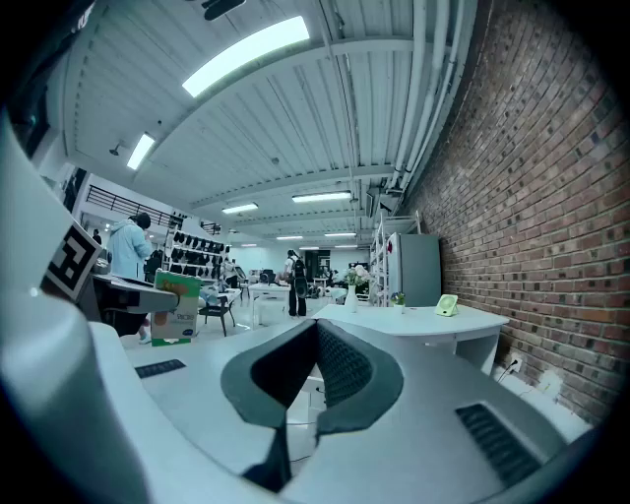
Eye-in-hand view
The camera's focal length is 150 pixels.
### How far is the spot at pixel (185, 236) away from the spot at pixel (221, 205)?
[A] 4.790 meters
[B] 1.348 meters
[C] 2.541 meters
B

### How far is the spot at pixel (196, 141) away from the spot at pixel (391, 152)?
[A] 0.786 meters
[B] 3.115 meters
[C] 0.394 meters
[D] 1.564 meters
B

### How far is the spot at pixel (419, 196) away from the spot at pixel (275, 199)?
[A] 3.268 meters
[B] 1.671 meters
A

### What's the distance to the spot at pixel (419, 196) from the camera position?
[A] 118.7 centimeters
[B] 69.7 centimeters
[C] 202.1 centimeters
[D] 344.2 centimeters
C

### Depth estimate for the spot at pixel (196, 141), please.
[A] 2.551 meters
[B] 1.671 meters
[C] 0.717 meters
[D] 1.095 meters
B

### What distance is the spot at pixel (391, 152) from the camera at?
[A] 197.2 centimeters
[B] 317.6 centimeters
A

